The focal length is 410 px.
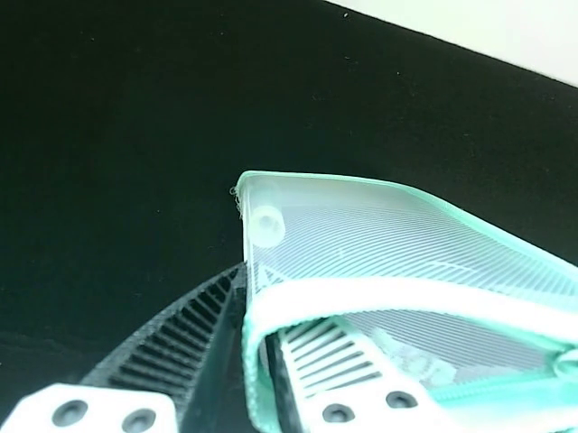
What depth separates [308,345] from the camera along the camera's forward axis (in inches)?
3.80

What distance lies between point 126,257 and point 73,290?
0.120 feet

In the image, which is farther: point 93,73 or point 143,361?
point 93,73

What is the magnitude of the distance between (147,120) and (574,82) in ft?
1.095

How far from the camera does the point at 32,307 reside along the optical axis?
0.251 m

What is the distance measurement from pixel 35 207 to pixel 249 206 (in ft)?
0.448

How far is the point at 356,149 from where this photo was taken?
0.295m

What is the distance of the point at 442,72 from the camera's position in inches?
12.37

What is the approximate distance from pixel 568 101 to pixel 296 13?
0.226 meters

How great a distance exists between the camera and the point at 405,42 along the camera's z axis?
31.4 cm

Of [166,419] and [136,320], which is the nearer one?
[166,419]

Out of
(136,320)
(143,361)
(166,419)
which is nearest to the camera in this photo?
(166,419)

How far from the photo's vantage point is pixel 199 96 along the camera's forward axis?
0.941 ft

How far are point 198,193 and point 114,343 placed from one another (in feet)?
0.351

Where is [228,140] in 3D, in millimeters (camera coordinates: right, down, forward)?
(-42, -51, 284)

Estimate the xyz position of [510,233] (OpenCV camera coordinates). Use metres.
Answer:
(0.162, 0.015, 0.298)

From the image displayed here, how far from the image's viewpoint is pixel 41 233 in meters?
0.259

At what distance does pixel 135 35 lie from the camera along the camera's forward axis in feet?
0.948

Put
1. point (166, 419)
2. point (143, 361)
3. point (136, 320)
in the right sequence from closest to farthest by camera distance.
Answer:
1. point (166, 419)
2. point (143, 361)
3. point (136, 320)

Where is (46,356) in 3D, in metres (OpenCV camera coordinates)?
(-0.146, 0.087, 0.247)

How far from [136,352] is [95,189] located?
8.08 inches

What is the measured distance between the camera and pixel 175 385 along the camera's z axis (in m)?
0.084

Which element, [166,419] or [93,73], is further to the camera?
[93,73]
